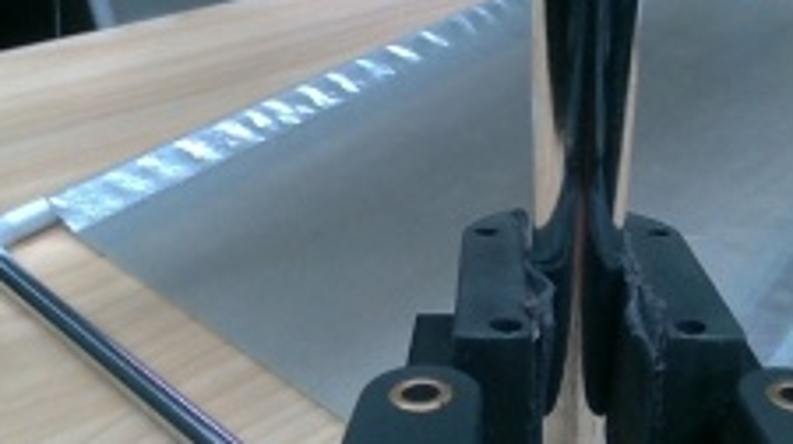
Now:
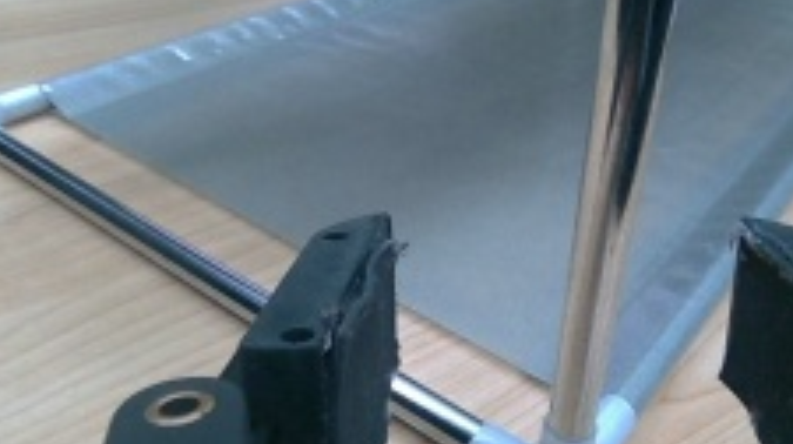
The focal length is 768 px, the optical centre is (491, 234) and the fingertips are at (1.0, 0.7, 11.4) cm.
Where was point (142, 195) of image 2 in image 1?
[134, 323]
